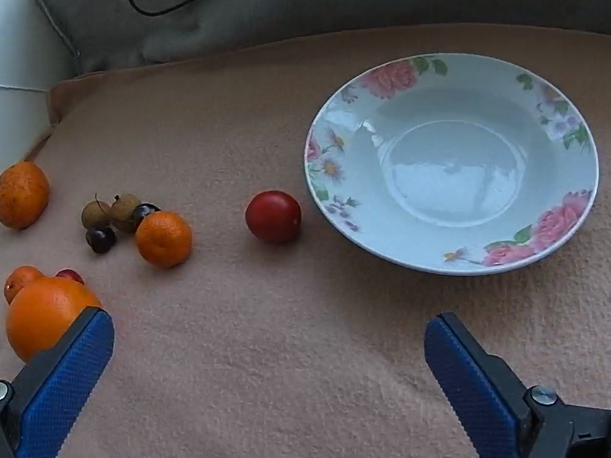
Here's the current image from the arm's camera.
The range from the camera to the flowery plate @ (x=562, y=218) is 0.14 meters.
Measured from the camera, the red tomato @ (x=272, y=215) is 0.21 meters away.
Ranking the desk @ (x=264, y=430) and the small orange @ (x=165, y=237) by depth, the farther comes out as the small orange.
The red tomato @ (x=272, y=215) measures 0.03 meters across.
